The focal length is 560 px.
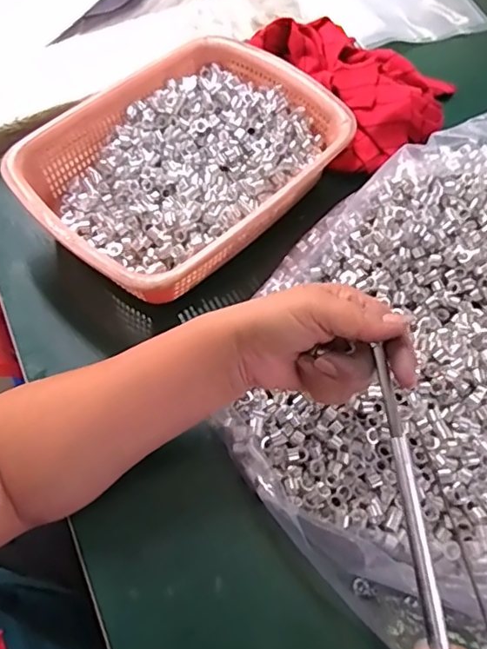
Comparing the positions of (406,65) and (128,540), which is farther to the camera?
(406,65)

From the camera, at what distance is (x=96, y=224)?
1.729 feet

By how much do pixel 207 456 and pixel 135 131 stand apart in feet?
1.076

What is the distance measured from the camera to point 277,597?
395 millimetres

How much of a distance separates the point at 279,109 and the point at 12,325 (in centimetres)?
33.3

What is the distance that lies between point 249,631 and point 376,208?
365 mm

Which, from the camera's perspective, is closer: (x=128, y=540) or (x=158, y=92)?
(x=128, y=540)

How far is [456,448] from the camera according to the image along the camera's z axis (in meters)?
0.424

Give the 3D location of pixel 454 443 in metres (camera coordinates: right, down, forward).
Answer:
(0.160, 0.091, 0.426)

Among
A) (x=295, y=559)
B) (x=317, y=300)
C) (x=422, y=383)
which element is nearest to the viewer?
(x=317, y=300)

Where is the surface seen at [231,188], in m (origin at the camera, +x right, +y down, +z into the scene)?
(-0.011, -0.130, 0.530)

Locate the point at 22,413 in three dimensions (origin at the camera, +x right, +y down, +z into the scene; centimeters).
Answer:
(-15.4, 6.2, 38.8)

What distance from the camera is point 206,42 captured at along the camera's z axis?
23.04 inches

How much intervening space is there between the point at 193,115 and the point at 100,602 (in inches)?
17.60

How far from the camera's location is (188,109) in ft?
1.858

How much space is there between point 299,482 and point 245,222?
214 mm

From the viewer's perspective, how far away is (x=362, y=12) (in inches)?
28.85

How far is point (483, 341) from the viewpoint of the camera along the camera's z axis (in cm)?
47.2

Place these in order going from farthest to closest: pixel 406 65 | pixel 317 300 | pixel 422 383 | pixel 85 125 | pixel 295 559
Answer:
pixel 406 65 → pixel 85 125 → pixel 422 383 → pixel 295 559 → pixel 317 300

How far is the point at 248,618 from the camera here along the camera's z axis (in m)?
0.388

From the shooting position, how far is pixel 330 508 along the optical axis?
1.330 feet

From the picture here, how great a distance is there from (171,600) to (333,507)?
131mm

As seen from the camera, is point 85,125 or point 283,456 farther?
point 85,125
